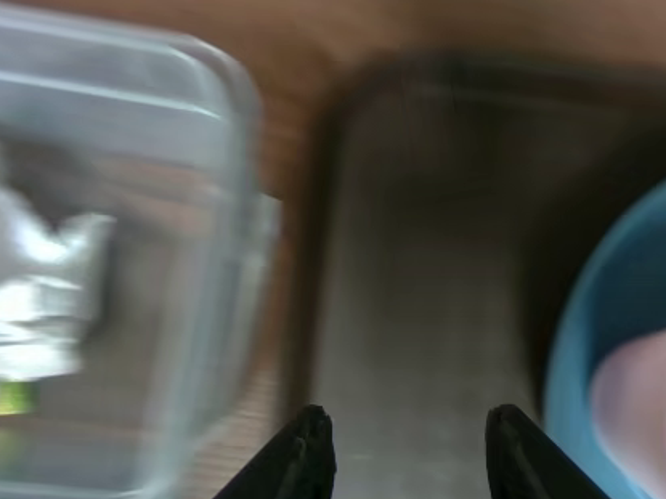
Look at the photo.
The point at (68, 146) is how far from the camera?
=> ~0.242 m
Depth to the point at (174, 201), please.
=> ~0.236 m
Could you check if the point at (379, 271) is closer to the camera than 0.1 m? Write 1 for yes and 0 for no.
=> 0
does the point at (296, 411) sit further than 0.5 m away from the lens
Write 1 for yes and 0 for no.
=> 0
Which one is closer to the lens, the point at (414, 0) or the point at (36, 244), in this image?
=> the point at (36, 244)
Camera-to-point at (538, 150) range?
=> ~0.229 m
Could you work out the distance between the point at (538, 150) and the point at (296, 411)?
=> ~0.156 m
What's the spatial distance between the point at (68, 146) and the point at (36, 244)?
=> ~0.055 m
